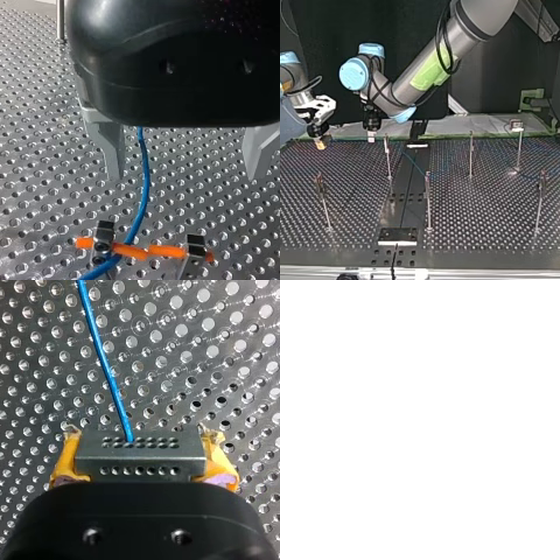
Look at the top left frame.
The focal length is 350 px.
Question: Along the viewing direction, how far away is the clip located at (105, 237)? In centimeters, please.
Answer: Depth: 10 centimeters.

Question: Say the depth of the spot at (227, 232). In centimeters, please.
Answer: Roughly 32 centimeters.

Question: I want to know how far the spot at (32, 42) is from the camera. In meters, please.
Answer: Close to 0.57 meters.

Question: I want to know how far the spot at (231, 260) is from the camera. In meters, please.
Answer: It's 0.30 meters away.

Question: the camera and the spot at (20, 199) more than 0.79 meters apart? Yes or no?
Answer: no

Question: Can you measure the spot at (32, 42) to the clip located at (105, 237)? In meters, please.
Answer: My estimate is 0.53 meters.

